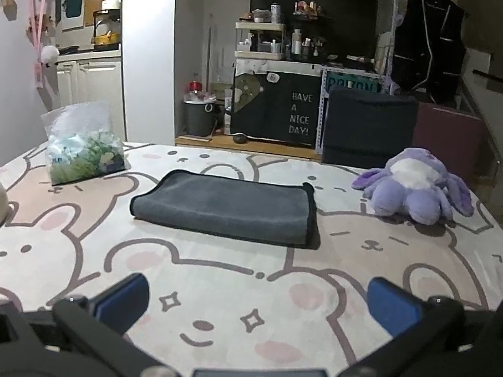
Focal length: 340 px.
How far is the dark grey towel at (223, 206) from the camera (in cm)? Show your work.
Actual size: about 30.8 cm
Edge pixels: (134, 197), (316, 216)
Size in the image = sqrt((316 - 134)^2 + (216 - 197)^2) = 183 px
Depth = focal length * actual size / size in the image = 340 * 30.8 / 183 = 57.2 cm
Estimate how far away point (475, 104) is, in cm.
189.2
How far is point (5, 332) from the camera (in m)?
0.069
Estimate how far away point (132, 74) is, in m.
2.277
